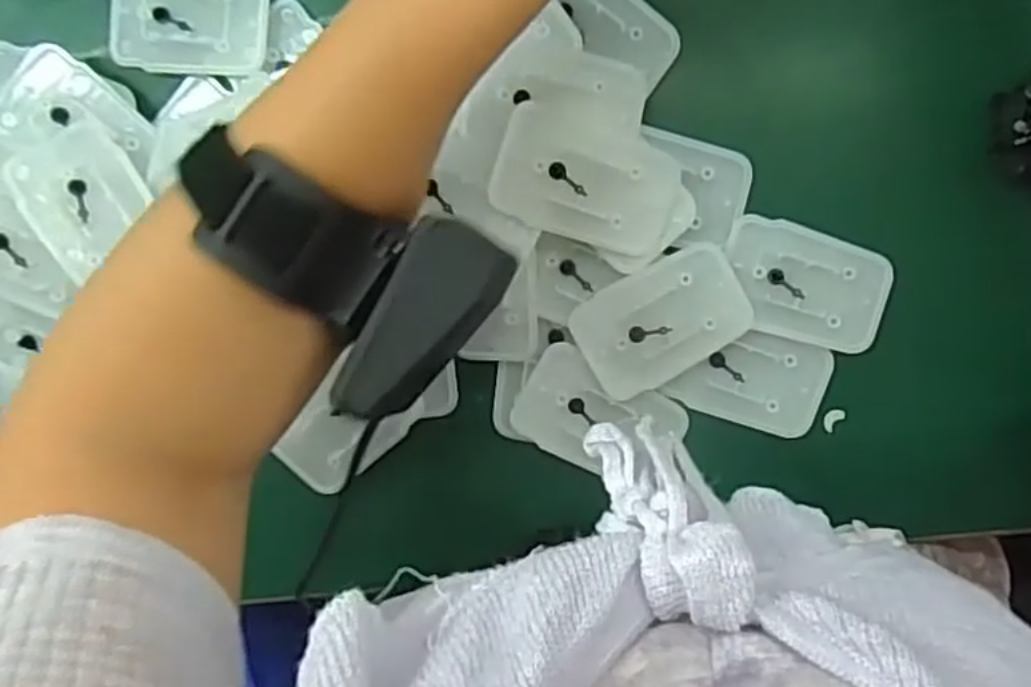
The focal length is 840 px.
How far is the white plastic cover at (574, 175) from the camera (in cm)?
32.7
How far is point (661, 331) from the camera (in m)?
0.345
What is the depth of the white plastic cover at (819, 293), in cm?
34.9
